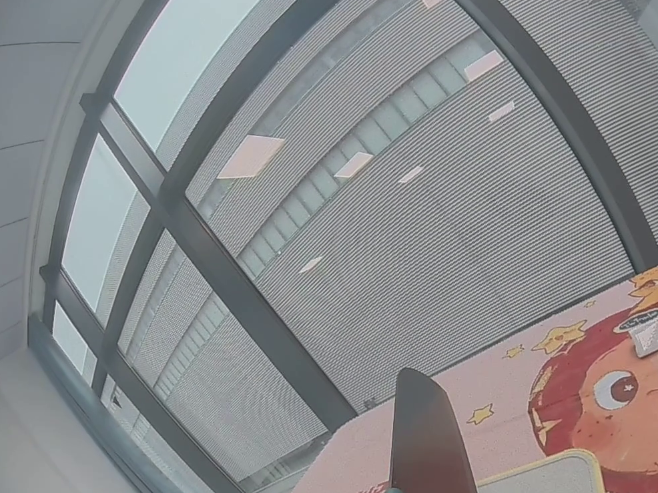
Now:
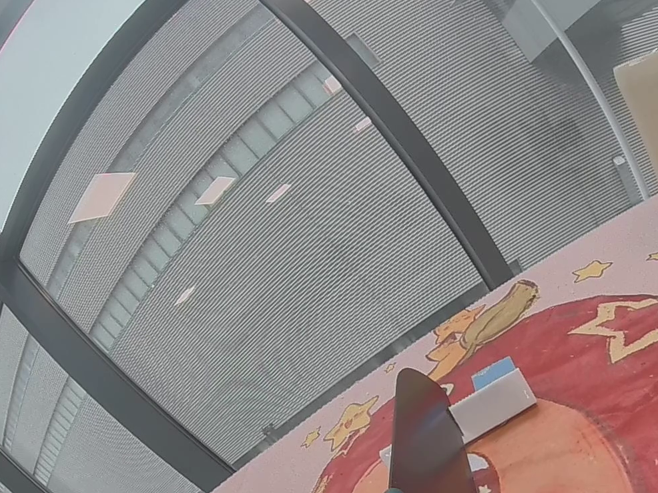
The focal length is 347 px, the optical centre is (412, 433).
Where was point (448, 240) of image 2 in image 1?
[603, 225]
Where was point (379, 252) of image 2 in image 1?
[537, 227]
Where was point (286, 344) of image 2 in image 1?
[434, 302]
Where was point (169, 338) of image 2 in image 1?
[323, 282]
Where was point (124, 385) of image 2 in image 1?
[271, 319]
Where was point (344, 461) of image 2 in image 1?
[567, 356]
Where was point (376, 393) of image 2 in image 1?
[581, 318]
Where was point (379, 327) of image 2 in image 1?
[526, 298]
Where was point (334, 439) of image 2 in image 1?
[544, 347]
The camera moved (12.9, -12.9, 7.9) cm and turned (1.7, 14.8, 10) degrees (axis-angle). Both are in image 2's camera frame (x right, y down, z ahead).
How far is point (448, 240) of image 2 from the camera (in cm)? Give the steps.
Match in image 1: (603, 225)
Lens distortion: too large to triangulate
Depth: about 102.7 cm
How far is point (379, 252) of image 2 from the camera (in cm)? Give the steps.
Match in image 1: (537, 227)
Lens distortion: too large to triangulate
Depth: about 105.4 cm
